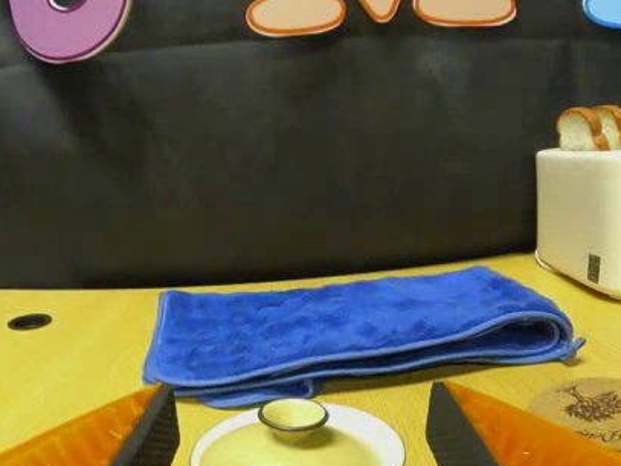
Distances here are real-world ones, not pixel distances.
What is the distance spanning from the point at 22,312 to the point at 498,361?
1.774 ft

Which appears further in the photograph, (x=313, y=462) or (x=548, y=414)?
(x=548, y=414)

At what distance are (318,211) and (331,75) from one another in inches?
7.76

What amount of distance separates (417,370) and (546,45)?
521mm

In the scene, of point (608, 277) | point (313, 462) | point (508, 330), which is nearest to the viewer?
point (313, 462)

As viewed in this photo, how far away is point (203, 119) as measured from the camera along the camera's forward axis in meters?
0.589

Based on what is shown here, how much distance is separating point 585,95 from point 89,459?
715 millimetres

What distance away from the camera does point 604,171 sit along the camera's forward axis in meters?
0.415

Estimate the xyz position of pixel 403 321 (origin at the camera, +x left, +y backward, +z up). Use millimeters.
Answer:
(-71, -370, -78)

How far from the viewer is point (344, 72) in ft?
1.905

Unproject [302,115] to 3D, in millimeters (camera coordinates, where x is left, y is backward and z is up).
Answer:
(10, -596, 164)

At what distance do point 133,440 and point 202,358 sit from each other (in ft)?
0.852

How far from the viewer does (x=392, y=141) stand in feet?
2.006

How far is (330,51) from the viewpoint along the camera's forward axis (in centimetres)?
57.1

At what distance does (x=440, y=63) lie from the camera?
1.907 feet

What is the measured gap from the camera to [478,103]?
0.597m

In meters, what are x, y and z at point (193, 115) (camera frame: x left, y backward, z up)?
(0.147, -0.585, 0.163)

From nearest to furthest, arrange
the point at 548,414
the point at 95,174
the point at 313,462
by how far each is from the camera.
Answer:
the point at 313,462
the point at 548,414
the point at 95,174

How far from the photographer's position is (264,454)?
171 mm

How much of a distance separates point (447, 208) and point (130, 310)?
0.429m

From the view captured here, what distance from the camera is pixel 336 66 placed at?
578mm

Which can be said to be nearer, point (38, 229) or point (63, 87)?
point (63, 87)

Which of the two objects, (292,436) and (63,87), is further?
(63,87)
